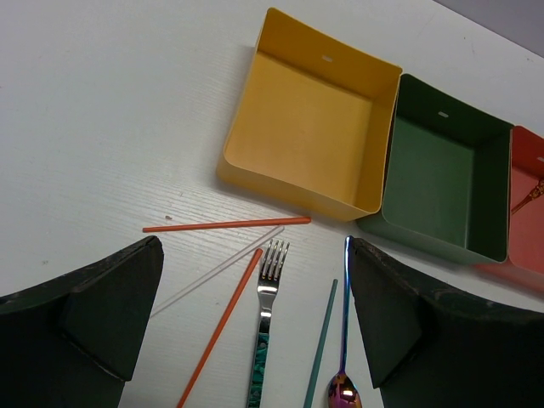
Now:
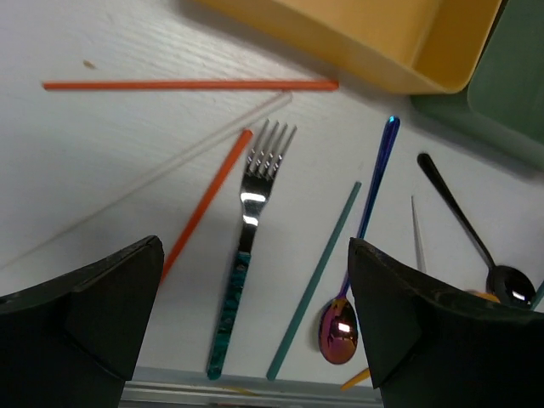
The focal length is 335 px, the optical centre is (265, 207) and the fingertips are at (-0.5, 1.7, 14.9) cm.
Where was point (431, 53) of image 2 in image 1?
[361, 196]
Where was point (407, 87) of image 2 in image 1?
[350, 215]
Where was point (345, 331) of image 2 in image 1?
[349, 395]
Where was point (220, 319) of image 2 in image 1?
[250, 392]
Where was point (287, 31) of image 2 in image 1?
[277, 193]
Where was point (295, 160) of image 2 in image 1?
[290, 268]
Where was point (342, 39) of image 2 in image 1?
[307, 193]
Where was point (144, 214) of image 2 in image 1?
[195, 307]
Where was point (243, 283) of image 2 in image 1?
[265, 359]
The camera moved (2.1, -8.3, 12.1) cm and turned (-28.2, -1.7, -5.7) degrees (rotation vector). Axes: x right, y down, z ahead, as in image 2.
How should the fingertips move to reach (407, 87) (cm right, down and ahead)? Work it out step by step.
In image 1: (350, 215)
Lens distortion: small
With the camera's turn undone = (350, 215) rotated by (28.2, 1.7, 5.7) degrees = (379, 48)
Parallax in y = 48 - 87 = -39 px
Pixels from centre = 48 - 207 = -159 px
Depth = (focal length × move down - pixels from centre × move ahead) / parallax = (335 × (-8.3) - (-159) × 12.1) / (-39) = (-2780.5 - (-1923.9)) / (-39) = -856.6 / (-39) = 22.0 cm
Right of the camera ≈ 9.5 cm
Down from the camera ≈ -8.0 cm
From the fingertips = (right, down, depth) - fingertips = (9.5, -8.0, 22.0) - (-0.5, 1.7, 14.9) = (10.0, -9.7, 7.1) cm
Between the fingers? no
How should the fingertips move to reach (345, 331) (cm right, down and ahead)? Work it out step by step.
In image 1: (349, 395)
Lens distortion: small
With the camera's turn undone = (349, 395) rotated by (28.2, 1.7, 5.7) degrees = (339, 221)
Parallax in y = 221 - 331 = -110 px
Pixels from centre = 221 - 207 = 14 px
Depth = (focal length × move down - pixels from centre × move ahead) / parallax = (335 × (-8.3) - 14 × 12.1) / (-110) = (-2780.5 - 169.4) / (-110) = -2949.9 / (-110) = 26.8 cm
Right of the camera = (x - centre x) × depth / focal length = (345 - 265) × 26.8 / 335 = 6.4 cm
Down from the camera = (y - centre y) × depth / focal length = (331 - 207) × 26.8 / 335 = 9.9 cm
From the fingertips = (right, down, depth) - fingertips = (6.4, 9.9, 26.8) - (-0.5, 1.7, 14.9) = (6.9, 8.2, 11.9) cm
Between the fingers? no
